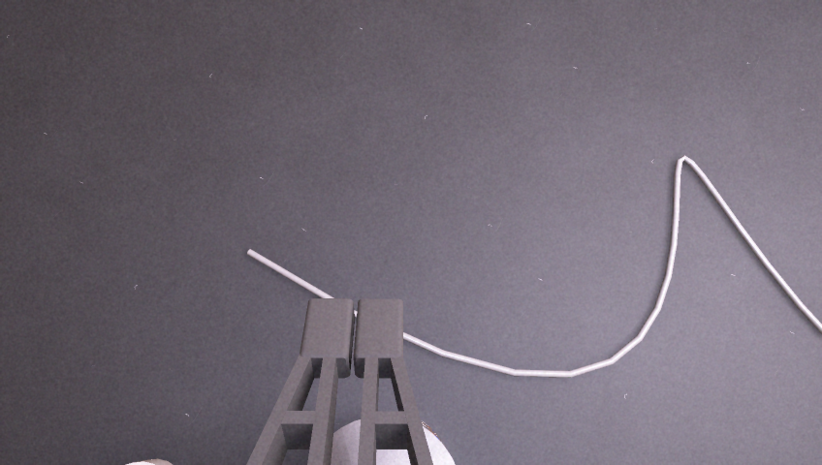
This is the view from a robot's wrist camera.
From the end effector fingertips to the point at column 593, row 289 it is 29.2 cm.
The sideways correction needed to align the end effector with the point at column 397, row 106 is 0.3 cm to the right.
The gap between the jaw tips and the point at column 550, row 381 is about 27.5 cm.
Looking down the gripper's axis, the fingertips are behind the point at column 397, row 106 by 29.5 cm.
